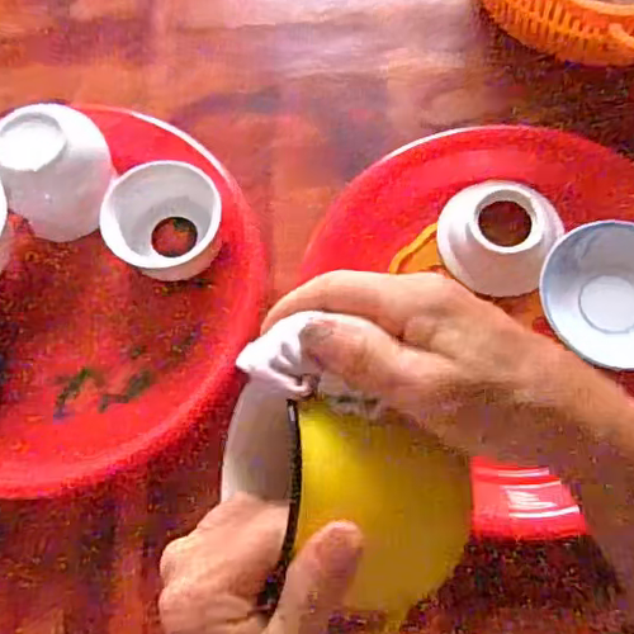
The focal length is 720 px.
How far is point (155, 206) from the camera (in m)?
0.448
